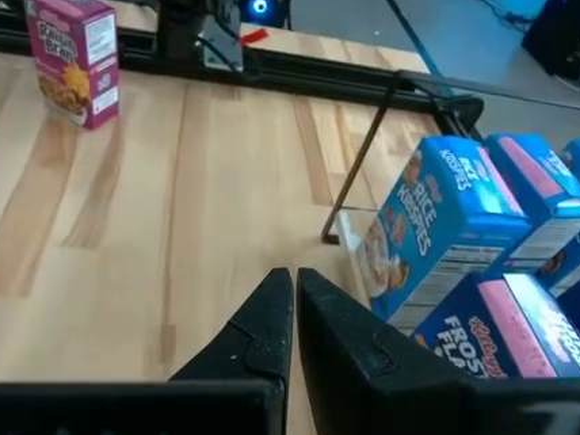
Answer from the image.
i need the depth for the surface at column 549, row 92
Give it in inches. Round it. 116 inches
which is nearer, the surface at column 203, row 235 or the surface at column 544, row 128 the surface at column 203, row 235
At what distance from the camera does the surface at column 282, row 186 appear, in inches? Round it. 18 inches
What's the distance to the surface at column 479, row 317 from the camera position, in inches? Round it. 8 inches
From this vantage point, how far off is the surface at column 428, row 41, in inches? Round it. 121 inches
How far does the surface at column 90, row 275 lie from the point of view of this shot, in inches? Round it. 13 inches
